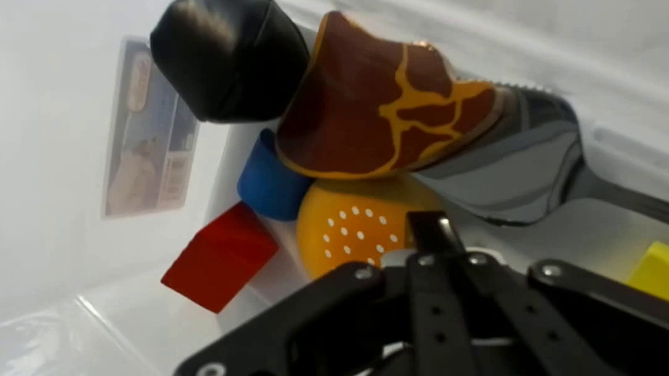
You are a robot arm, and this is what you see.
I'm trying to tell which is farther from the camera, the white-dotted orange dome at [352, 228] or the red block at [221, 258].
Answer:
The red block
need distance the red block at [221, 258] to the mustard-veined brown slab at [357, 104]
Answer:
~0.098 m
between the spot at [649, 214] and the spot at [565, 340] which is further from camera
Answer:
The spot at [649, 214]
From this vantage point, how far off is the spot at [656, 316]?
Answer:
~0.099 m
